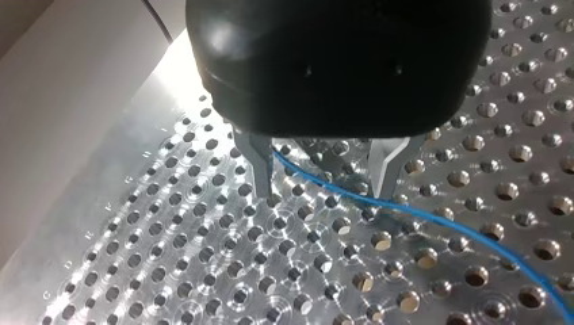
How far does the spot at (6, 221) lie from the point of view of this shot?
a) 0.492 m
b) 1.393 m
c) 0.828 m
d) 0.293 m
b)
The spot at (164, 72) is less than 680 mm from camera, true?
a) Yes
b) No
a)
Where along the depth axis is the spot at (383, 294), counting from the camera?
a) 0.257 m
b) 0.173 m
b)
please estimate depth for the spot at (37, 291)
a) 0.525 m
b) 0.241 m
b)
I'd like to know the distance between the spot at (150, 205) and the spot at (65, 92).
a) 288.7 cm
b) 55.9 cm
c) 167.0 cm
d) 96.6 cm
c)
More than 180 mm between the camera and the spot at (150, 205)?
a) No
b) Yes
b)
